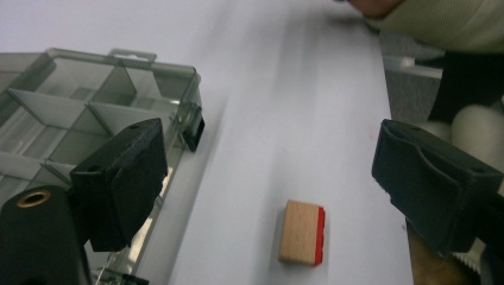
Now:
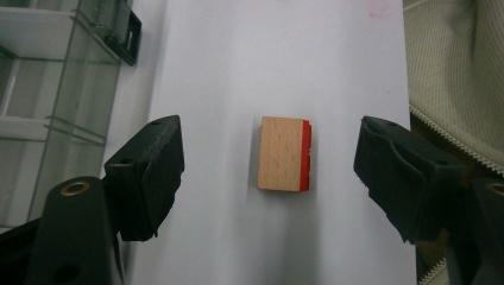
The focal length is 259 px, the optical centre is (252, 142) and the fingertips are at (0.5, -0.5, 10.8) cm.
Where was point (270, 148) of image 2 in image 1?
[292, 225]
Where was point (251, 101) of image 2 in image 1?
[278, 188]
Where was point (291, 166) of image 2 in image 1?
[309, 241]
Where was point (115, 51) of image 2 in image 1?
[187, 141]
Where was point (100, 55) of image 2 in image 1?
[175, 142]
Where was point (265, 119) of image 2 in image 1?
[290, 201]
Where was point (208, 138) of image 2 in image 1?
[241, 213]
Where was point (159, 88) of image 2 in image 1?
[209, 170]
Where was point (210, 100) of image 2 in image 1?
[247, 184]
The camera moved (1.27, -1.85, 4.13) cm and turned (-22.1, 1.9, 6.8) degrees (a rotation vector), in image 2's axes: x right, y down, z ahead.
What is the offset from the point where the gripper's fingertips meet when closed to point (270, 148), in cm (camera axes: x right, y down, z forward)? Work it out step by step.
Same point in image 1: (292, 225)
Lens distortion: small
Corrected for the turn = (292, 225) rotated by (22.1, -1.9, -6.8) degrees = (285, 118)
Disparity in y = 118 - 148 = -30 px
Pixels from centre = 118 - 142 = -24 px
Depth = (focal length * move down - pixels from centre * move ahead) / disparity = (259 * (-1.85) - (-24) * 4.13) / (-30) = (-479.15 - (-99.12)) / (-30) = -380.03 / (-30) = 12.7 cm
Right of the camera = (x - centre x) * depth / focal length = (270 - 252) * 12.7 / 259 = 0.9 cm
Down from the camera = (y - centre y) * depth / focal length = (148 - 142) * 12.7 / 259 = 0.3 cm
Offset = (right, down, depth) - fingertips = (0.9, 0.3, 12.7) - (0.5, -0.5, 10.8) = (0.4, 0.8, 1.9) cm
Between the fingers? no
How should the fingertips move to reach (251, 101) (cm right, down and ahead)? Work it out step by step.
Same point in image 1: (278, 188)
Lens distortion: small
Corrected for the turn = (278, 188) rotated by (22.1, -1.9, -6.8) degrees = (269, 84)
Disparity in x = 269 - 251 = 18 px
Pixels from centre = 269 - 252 = 17 px
Depth = (focal length * move right - pixels from centre * move ahead) / disparity = (259 * 1.27 - 17 * 4.13) / 18 = (328.93 - 70.21) / 18 = 258.72 / 18 = 14.4 cm
Right of the camera = (x - centre x) * depth / focal length = (251 - 252) * 14.4 / 259 = -0.1 cm
Down from the camera = (y - centre y) * depth / focal length = (101 - 142) * 14.4 / 259 = -2.3 cm
Offset = (right, down, depth) - fingertips = (-0.1, -2.3, 14.4) - (0.5, -0.5, 10.8) = (-0.6, -1.8, 3.6) cm
Between the fingers? no
